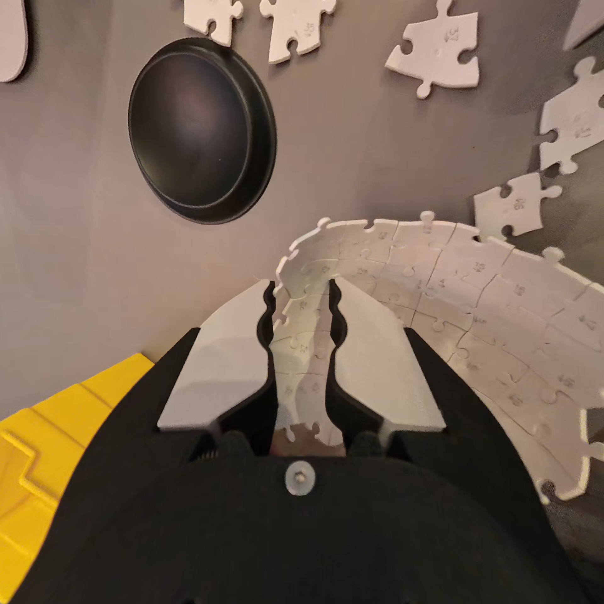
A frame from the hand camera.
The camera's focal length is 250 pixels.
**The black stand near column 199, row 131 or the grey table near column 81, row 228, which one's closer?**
the black stand

